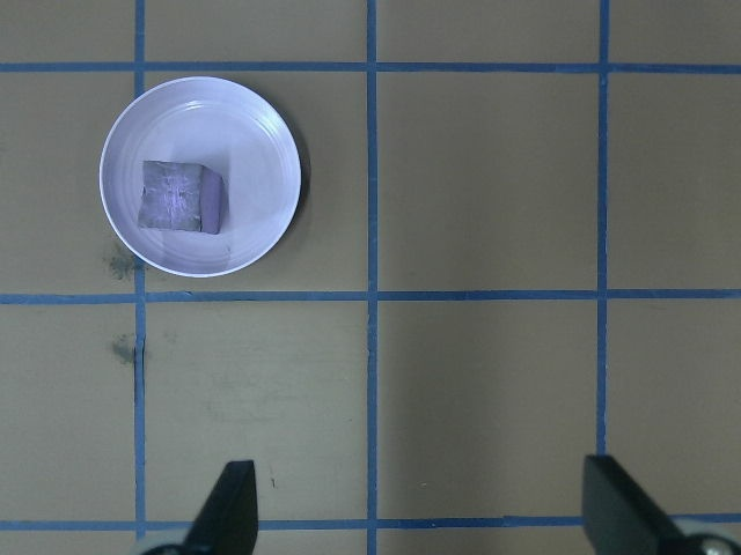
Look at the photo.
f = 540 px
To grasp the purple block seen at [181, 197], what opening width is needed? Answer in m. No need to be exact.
0.08 m
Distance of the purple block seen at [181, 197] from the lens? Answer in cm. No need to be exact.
49 cm
